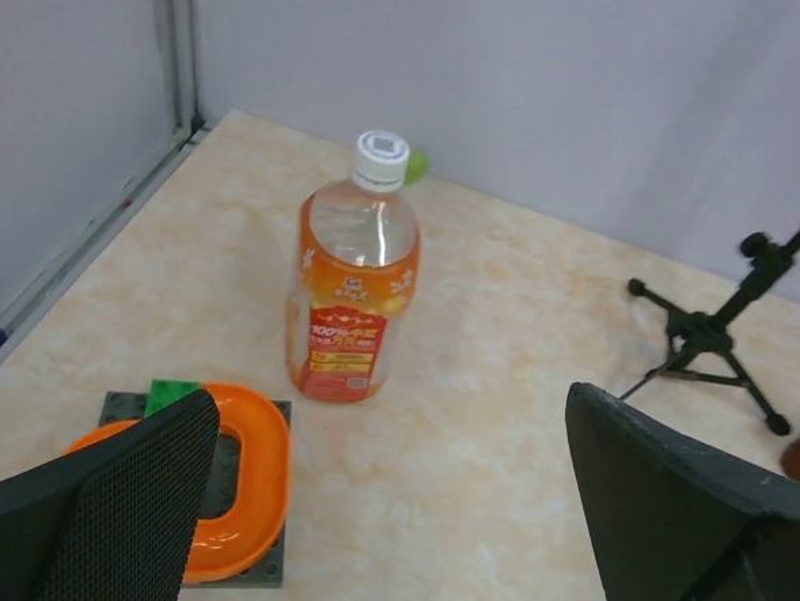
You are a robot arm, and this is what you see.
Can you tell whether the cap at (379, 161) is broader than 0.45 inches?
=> Yes
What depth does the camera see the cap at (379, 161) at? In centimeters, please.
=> From the lens, the cap at (379, 161) is about 30.9 centimeters away.
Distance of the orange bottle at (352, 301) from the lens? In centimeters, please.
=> Seen from the camera, the orange bottle at (352, 301) lies at a depth of 34.2 centimeters.
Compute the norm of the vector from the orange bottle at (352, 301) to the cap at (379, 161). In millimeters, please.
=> The real-world distance between the orange bottle at (352, 301) and the cap at (379, 161) is approximately 81 millimeters.
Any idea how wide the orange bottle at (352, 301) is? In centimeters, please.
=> To fit around the orange bottle at (352, 301), the fingers should spread 7.1 centimeters.
